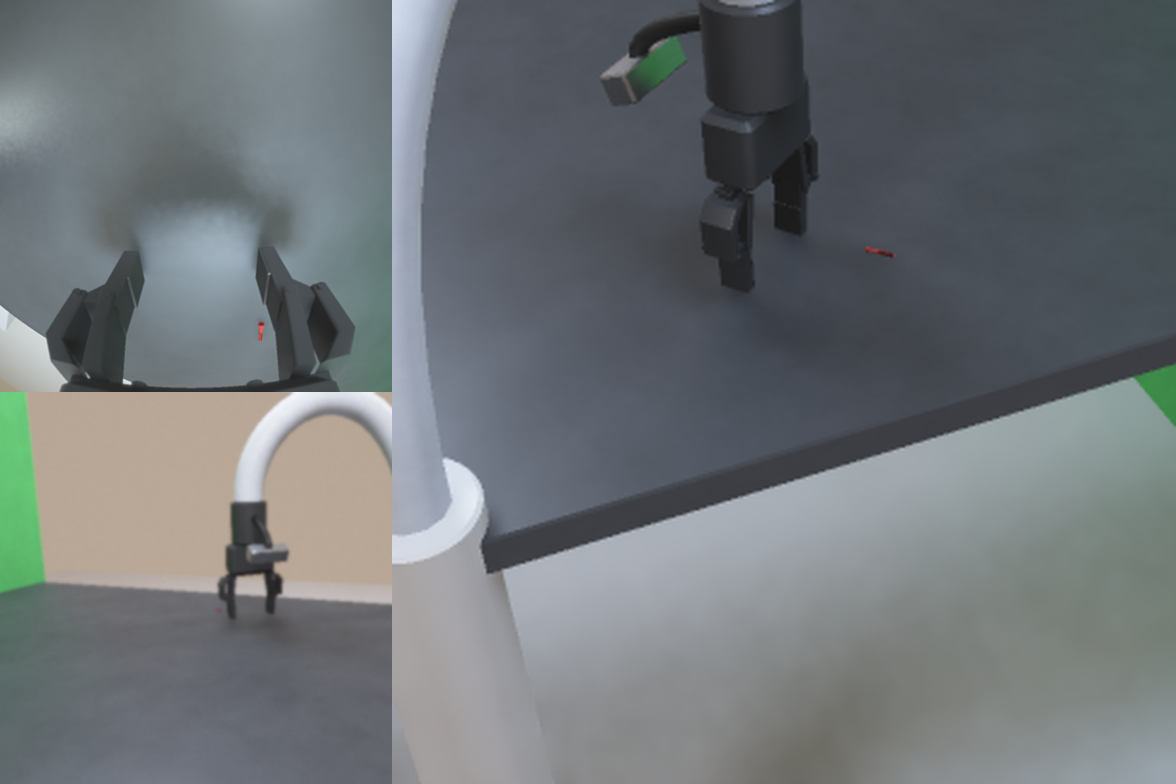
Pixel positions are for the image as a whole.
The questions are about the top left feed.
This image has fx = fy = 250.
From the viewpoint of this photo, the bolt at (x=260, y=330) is 0.162 m away.
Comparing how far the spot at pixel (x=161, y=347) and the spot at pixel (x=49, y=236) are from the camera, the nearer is the spot at pixel (x=49, y=236).
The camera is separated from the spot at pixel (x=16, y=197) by 0.133 m.
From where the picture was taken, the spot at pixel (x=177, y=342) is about 0.175 m away.
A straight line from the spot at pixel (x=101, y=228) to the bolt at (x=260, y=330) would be 0.134 m long.
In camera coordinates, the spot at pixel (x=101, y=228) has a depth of 0.138 m.
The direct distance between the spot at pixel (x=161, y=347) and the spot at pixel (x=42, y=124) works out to 0.187 m.
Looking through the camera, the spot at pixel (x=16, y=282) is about 0.163 m away.
